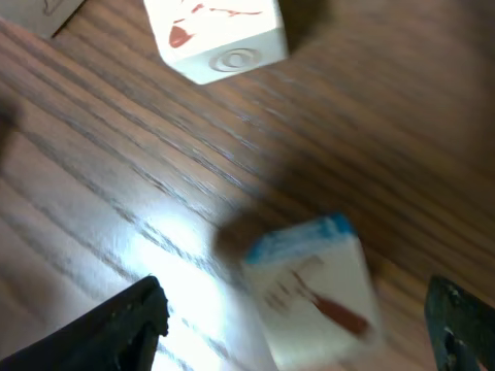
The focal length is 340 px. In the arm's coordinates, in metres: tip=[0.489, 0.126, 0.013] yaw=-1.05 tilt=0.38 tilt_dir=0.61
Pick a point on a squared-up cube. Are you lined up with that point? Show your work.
Squared-up cube: pixel (220, 36)
Going straight down, the gripper lands at: (288, 306)
Offset right in the image ~ -0.016 m
Offset up in the image ~ 0.070 m
Image right, in the arm's axes = (cos(yaw), sin(yaw)) = (cos(-1.05), sin(-1.05)) = (0.498, -0.867)
Image up, in the arm's axes = (-sin(yaw), cos(yaw)) = (0.867, 0.498)
Move = offset right * image right + offset up * image up = -0.016 * (0.498, -0.867) + 0.070 * (0.867, 0.498) = (0.053, 0.049) m
Target = tip + move = (0.489, 0.126) + (0.053, 0.049) = (0.542, 0.175) m
Distance to move = sqrt(0.053**2 + 0.049**2) = 0.072 m
Lined up (within 0.02 m)? 0.072 >= 0.02, so no
